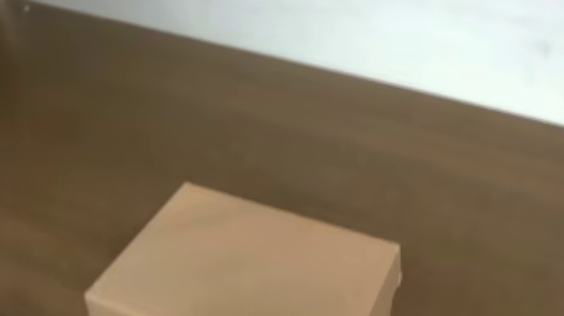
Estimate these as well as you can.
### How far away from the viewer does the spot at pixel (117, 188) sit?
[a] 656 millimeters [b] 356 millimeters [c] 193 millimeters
a

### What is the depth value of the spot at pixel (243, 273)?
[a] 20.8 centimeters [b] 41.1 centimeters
b

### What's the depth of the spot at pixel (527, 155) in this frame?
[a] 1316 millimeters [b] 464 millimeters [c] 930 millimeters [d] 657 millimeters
d

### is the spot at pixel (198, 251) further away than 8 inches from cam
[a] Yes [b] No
a

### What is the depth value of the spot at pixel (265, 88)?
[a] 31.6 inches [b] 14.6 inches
a

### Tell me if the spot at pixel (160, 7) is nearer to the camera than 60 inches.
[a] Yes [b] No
a

